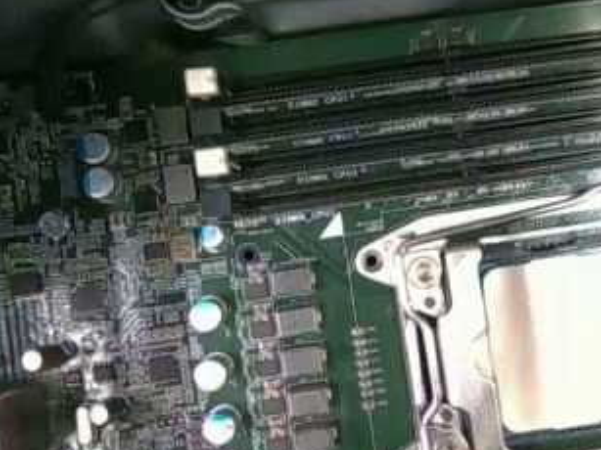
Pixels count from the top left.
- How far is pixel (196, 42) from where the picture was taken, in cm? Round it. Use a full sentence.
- From the viewpoint of this photo, pixel (196, 42) is 21 centimetres away.
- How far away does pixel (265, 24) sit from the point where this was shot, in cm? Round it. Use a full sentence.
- Along the camera's viewing axis, pixel (265, 24) is 21 centimetres out.
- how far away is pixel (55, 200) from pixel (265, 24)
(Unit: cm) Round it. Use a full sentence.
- Pixel (265, 24) and pixel (55, 200) sit about 7 centimetres from each other.
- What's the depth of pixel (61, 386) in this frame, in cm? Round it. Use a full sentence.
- Along the camera's viewing axis, pixel (61, 386) is 21 centimetres out.
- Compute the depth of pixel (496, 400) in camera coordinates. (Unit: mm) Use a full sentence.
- From where the picture was taken, pixel (496, 400) is about 195 millimetres away.
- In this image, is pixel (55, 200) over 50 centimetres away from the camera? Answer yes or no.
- no
